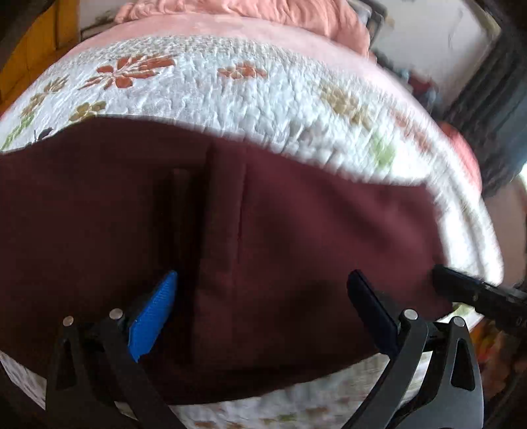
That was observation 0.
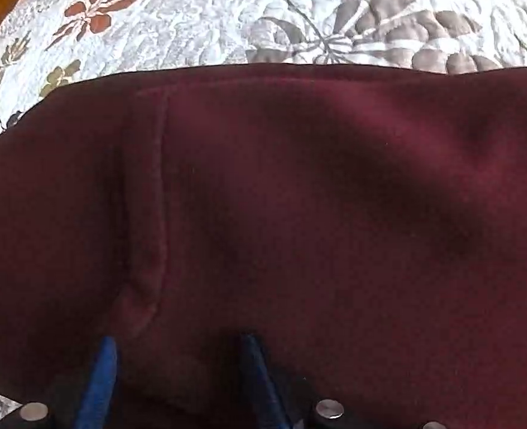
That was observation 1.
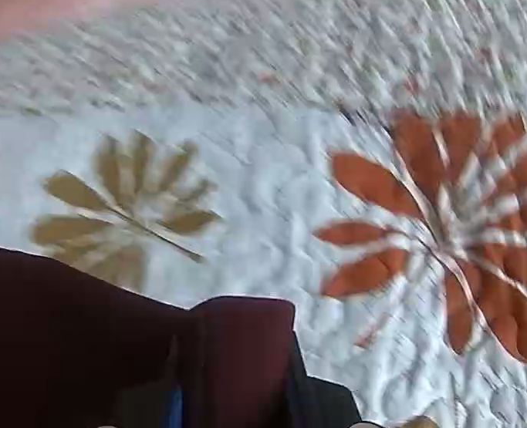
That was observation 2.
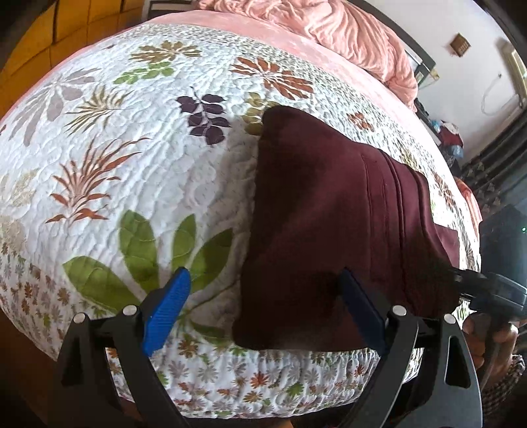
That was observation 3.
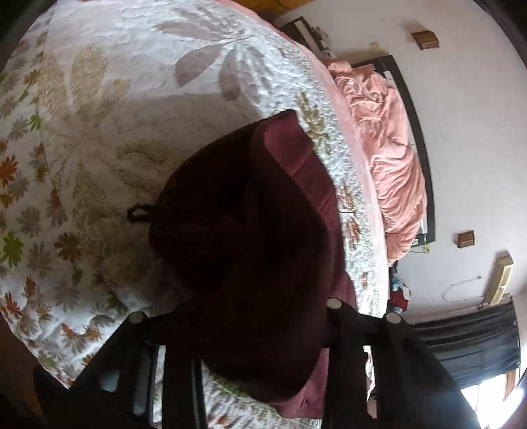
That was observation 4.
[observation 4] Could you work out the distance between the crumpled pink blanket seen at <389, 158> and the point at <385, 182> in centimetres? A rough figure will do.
17 cm.
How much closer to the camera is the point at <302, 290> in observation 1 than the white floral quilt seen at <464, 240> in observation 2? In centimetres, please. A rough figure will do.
10 cm.
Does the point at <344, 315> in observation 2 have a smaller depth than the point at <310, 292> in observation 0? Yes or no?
No.
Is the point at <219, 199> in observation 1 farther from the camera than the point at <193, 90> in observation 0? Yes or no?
No.
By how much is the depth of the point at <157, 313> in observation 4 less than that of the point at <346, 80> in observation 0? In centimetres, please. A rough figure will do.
29 cm.
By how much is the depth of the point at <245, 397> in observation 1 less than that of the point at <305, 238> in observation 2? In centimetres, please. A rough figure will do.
12 cm.
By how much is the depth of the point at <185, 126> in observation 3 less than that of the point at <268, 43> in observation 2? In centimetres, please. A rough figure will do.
17 cm.
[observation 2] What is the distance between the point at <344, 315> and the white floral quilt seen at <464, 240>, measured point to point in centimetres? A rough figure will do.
7 cm.
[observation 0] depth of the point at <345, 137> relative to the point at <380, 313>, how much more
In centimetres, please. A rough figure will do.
17 cm.
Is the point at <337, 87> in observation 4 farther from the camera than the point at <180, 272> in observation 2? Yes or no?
Yes.
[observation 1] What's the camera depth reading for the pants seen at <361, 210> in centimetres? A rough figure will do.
11 cm.
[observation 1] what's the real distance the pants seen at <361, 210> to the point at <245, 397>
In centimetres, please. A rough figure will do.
7 cm.
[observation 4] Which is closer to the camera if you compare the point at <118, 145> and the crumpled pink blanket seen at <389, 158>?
The point at <118, 145>.
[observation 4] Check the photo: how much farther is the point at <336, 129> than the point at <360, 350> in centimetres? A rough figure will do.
41 cm.
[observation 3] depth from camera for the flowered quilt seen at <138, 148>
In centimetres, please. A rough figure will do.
15 cm.
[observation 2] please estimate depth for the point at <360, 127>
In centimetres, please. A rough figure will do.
27 cm.
